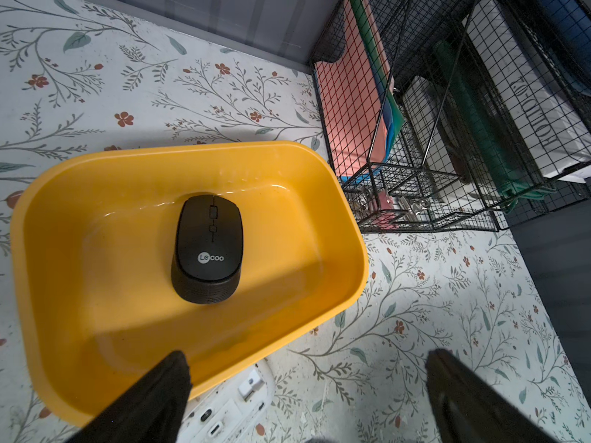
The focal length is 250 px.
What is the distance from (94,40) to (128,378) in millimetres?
319

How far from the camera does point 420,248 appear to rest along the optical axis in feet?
1.257

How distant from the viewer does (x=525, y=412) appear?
35.6 centimetres

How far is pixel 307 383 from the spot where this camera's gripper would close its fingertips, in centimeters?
17.8

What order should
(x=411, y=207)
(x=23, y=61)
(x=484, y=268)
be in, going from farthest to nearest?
(x=484, y=268), (x=411, y=207), (x=23, y=61)

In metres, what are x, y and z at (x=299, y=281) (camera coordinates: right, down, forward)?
(0.004, 0.061, 0.273)

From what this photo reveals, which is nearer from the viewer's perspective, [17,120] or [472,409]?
[472,409]

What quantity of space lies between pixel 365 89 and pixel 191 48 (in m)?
0.231

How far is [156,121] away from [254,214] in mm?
140

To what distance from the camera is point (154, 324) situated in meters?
0.207

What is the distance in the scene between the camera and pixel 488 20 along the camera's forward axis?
36.1 cm

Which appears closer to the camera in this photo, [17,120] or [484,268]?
[17,120]

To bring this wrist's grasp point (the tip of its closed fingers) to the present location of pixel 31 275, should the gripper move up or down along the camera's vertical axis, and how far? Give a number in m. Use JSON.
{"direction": "up", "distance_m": 0.022}

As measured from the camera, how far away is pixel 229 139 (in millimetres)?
305

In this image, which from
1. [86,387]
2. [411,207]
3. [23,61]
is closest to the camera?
[86,387]

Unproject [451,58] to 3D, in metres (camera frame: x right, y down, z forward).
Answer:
(0.268, -0.263, 0.416)

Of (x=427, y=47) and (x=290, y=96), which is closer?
(x=290, y=96)

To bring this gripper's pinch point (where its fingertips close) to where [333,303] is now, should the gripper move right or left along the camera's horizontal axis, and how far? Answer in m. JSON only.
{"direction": "right", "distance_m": 0.031}

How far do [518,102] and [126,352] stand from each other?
51.7 centimetres

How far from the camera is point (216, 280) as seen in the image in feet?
0.691

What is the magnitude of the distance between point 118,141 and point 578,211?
2.543 feet

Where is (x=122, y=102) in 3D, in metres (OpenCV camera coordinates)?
(-0.180, -0.116, 0.266)

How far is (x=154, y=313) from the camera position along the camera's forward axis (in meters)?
0.210

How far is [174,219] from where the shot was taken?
0.794 ft

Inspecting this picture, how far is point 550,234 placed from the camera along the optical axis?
510mm

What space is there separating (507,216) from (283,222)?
54.0cm

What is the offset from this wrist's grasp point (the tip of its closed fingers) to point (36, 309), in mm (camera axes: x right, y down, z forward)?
(-143, -6, 43)
